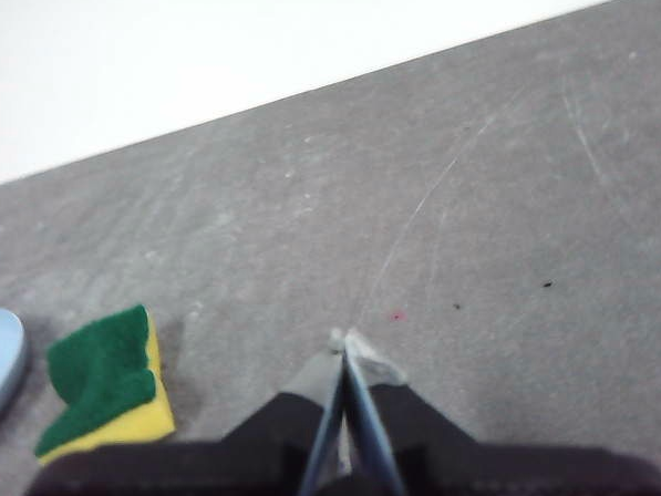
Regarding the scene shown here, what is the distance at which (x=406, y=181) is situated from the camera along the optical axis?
1.458 ft

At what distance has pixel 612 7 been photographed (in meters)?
0.647

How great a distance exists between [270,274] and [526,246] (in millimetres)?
188

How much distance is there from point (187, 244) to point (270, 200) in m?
0.089

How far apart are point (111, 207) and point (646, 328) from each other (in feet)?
1.840

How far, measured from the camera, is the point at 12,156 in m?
0.822

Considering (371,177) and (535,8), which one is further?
(535,8)

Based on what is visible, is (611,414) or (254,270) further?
(254,270)

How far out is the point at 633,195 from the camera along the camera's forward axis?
0.332 m

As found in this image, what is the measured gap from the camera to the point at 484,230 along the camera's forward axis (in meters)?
0.351

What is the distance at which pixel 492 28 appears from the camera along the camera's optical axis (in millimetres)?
719

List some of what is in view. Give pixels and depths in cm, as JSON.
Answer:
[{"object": "cloth", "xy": [102, 381], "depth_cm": 28.7}]

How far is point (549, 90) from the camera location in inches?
19.86

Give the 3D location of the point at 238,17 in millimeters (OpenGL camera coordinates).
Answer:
(-129, 326, -713)

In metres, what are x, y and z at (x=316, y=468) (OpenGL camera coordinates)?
(-0.002, -0.037, -0.084)

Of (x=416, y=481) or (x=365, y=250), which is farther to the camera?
(x=365, y=250)

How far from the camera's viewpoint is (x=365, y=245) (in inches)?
15.06

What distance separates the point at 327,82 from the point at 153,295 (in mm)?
473
